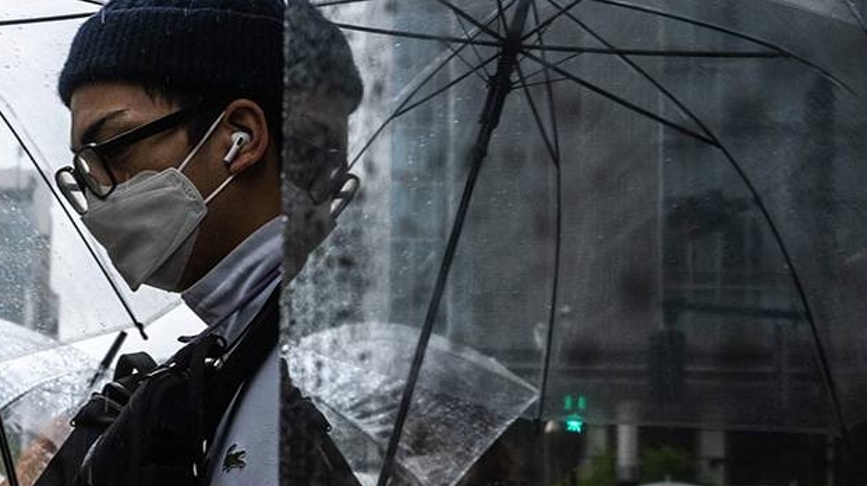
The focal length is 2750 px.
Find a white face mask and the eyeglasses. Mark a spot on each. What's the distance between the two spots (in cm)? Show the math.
White face mask: pixel (152, 223), depth ~ 210.8 cm
Eyeglasses: pixel (101, 160), depth ~ 217.6 cm
Difference across the image ~ 6.7 cm
Depth difference = 217.6 - 210.8 = 6.8 cm
Straight-line distance = sqrt(difference across the image**2 + depth difference**2) = sqrt(6.7**2 + 6.8**2) = 9.5 cm
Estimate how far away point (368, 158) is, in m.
1.455
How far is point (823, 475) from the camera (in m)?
1.392
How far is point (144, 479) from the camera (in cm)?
183.0
